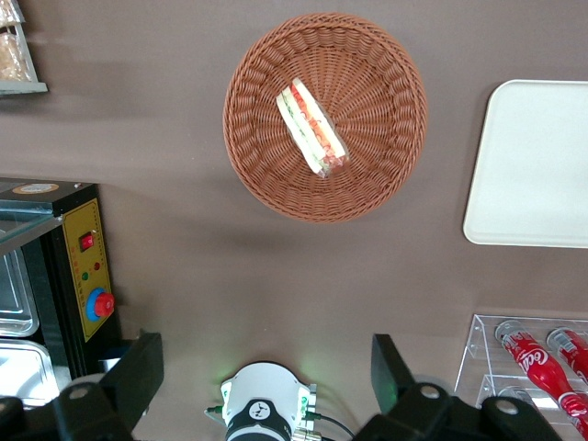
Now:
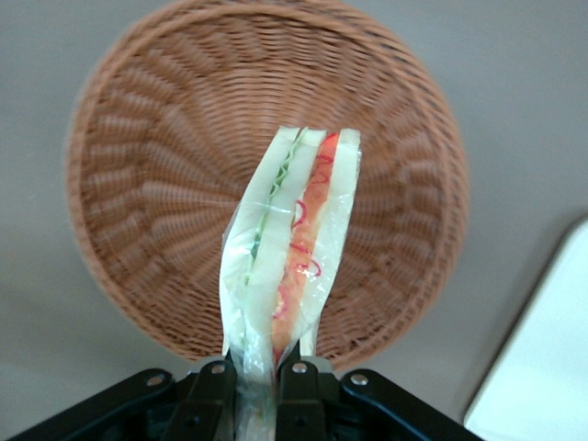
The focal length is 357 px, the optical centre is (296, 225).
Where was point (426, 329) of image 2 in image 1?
[427, 178]
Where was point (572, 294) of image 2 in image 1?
[502, 134]
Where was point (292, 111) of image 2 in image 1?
[327, 72]
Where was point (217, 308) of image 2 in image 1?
[307, 194]
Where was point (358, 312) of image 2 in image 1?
[385, 171]
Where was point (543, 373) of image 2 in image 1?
[500, 187]
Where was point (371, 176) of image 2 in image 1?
[375, 95]
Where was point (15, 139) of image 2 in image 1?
[180, 127]
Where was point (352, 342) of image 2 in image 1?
[386, 186]
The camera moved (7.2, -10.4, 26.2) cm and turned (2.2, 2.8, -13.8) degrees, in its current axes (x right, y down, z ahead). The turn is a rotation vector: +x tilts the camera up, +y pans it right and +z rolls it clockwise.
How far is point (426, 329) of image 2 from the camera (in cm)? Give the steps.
Same point in image 1: (427, 178)
Lens distortion: small
With the camera's turn undone = (427, 178) rotated by (-2.2, -2.8, 13.8) degrees = (413, 222)
Disparity in y = 222 - 329 = -107 px
Pixels from centre = 222 - 225 = -3 px
Depth = (focal length · move down - pixels from centre · move ahead) / disparity = (357 · (-10.4) - (-3) · 26.2) / (-107) = (-3712.8 - (-78.6)) / (-107) = -3634.2 / (-107) = 34.0 cm
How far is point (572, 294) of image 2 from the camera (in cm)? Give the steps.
Same point in image 1: (502, 134)
Lens distortion: small
With the camera's turn undone = (502, 134) rotated by (-2.2, -2.8, 13.8) degrees = (492, 198)
Disparity in y = 198 - 294 = -96 px
Pixels from centre = 198 - 225 = -27 px
Depth = (focal length · move down - pixels from centre · move ahead) / disparity = (357 · (-10.4) - (-27) · 26.2) / (-96) = (-3712.8 - (-707.4)) / (-96) = -3005.4 / (-96) = 31.3 cm
